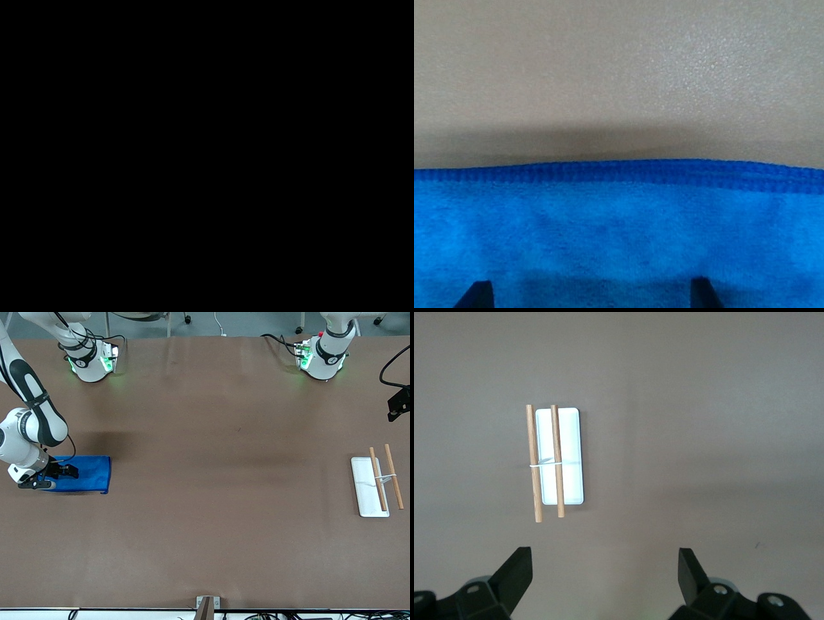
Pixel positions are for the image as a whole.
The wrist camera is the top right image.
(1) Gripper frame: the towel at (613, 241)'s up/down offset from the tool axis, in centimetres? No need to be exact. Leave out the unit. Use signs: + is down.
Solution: -3
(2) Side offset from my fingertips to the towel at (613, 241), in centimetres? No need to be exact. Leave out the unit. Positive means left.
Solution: -1
